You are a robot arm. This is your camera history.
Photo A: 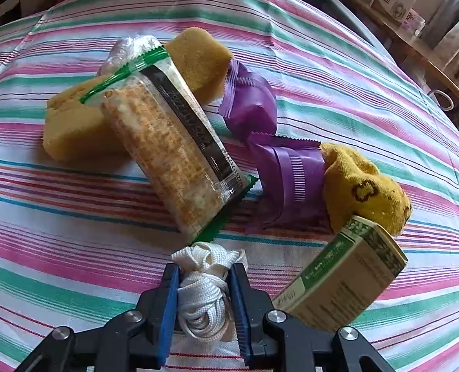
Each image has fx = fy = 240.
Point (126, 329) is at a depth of 0.062 metres.
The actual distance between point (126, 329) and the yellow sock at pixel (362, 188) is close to 0.123 metres.
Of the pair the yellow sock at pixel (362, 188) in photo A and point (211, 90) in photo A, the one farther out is point (211, 90) in photo A.
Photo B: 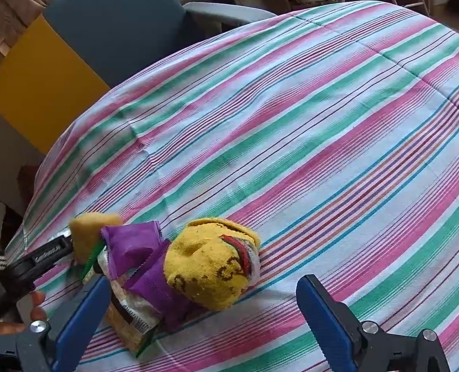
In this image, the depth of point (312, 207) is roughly 0.181 metres.
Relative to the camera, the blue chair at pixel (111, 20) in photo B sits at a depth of 0.572 metres.
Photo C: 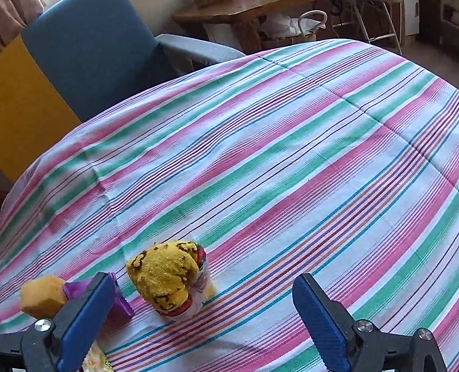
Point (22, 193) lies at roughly 0.289 metres from the camera.
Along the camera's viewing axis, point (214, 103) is 0.334 metres out.
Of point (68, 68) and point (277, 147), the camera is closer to point (277, 147).
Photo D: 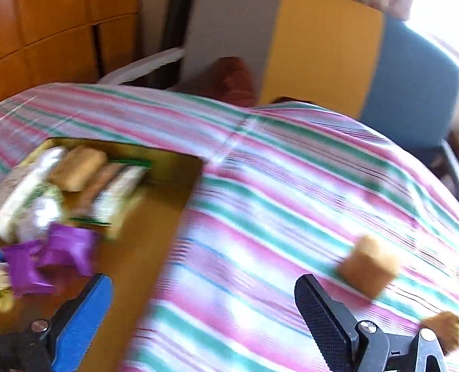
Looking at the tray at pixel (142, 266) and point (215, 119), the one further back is point (215, 119).
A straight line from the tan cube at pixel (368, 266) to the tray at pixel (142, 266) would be 0.237 metres long.
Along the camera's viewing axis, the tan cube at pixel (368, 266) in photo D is 0.216 metres out.
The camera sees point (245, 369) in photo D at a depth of 0.165 metres.
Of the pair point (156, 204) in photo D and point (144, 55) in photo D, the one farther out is point (144, 55) in photo D.
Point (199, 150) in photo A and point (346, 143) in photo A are 0.152 metres apart.
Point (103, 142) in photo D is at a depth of 0.287 metres.
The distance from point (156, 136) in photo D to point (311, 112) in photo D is 0.299 metres.
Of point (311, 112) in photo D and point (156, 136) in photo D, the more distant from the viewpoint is point (311, 112) in photo D.
